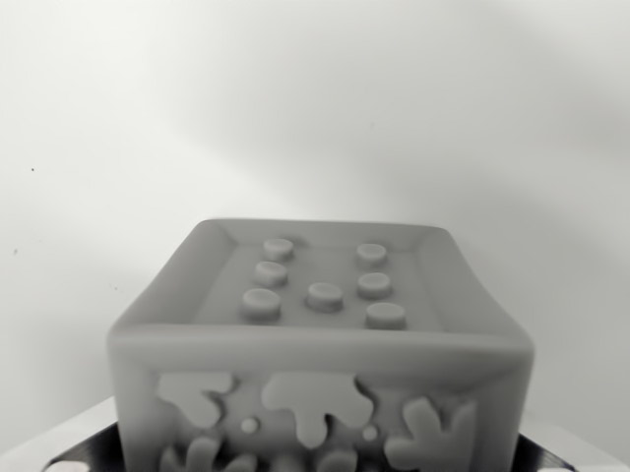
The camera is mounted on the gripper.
[INFO] sensor-to-point at (157, 156) distance (cm): 10
[INFO] deeper object, the point at (262, 404) vs the point at (320, 125): point at (320, 125)
[INFO] camera range to the point at (490, 275) (cm): 11
[INFO] range the point at (262, 404) to the point at (320, 125) (cm): 6
[INFO] the point at (356, 143) depth from viewpoint (cm): 10
[INFO] the point at (356, 143) distance from the point at (485, 96) (cm): 3
[INFO] true distance the point at (351, 66) to the point at (157, 156) (cm): 4
